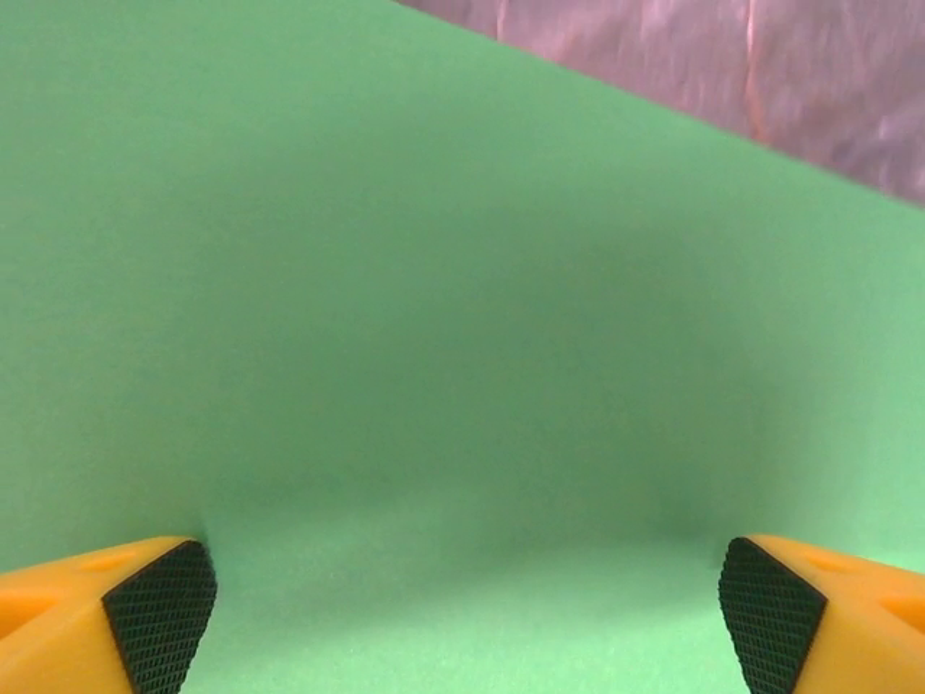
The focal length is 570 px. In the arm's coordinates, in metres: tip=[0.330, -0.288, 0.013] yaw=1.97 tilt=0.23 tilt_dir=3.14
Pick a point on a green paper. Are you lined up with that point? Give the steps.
Green paper: at (383, 307)
Going straight down, the gripper lands at: (462, 554)
Gap right in the image ≈ -0.010 m
Gap up in the image ≈ 0.042 m
Image right, in the arm's axes = (cos(yaw), sin(yaw)) = (cos(1.97), sin(1.97)) = (-0.389, 0.921)
Image up, in the arm's axes = (-sin(yaw), cos(yaw)) = (-0.921, -0.389)
Move = gap right * image right + gap up * image up = -0.010 * (-0.389, 0.921) + 0.042 * (-0.921, -0.389) = (-0.035, -0.026) m
New position = tip + move = (0.330, -0.288) + (-0.035, -0.026) = (0.295, -0.314) m
Length of the move = sqrt((-0.035)^2 + (-0.026)^2) = 0.044 m
Lined up (within 0.02 m)? 0.044 >= 0.02, so no
